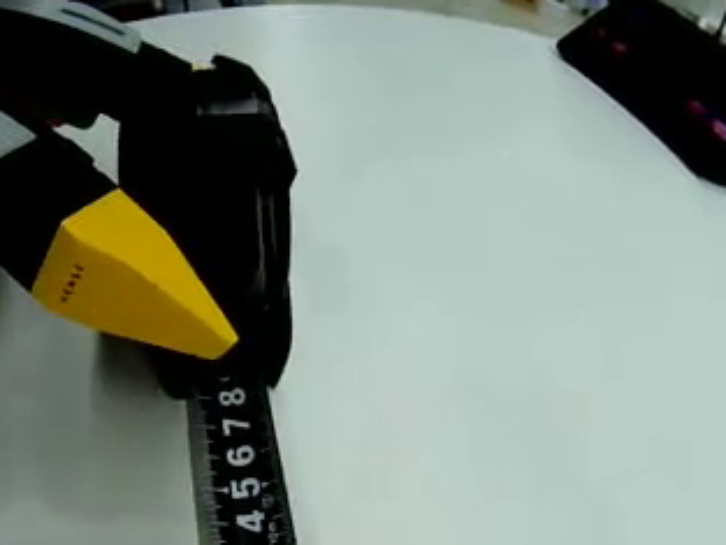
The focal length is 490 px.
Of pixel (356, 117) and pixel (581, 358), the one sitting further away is pixel (356, 117).
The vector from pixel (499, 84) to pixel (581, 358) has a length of 0.269 metres.
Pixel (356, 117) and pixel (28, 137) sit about 0.222 metres from each other.
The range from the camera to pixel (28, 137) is 0.101 metres.
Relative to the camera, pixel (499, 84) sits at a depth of 0.377 metres.
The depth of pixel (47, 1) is 0.144 metres.
